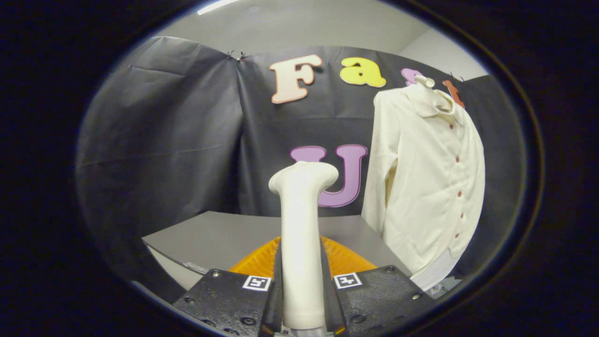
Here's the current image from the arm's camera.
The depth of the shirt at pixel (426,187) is 25.0 cm.
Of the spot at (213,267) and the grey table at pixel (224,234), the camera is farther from the grey table at pixel (224,234).
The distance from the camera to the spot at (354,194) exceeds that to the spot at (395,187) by 35.1 cm.
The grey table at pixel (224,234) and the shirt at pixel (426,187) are 46.5 cm apart.
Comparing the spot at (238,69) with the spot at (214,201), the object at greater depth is the spot at (238,69).
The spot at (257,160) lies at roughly 65.8 cm from the camera.
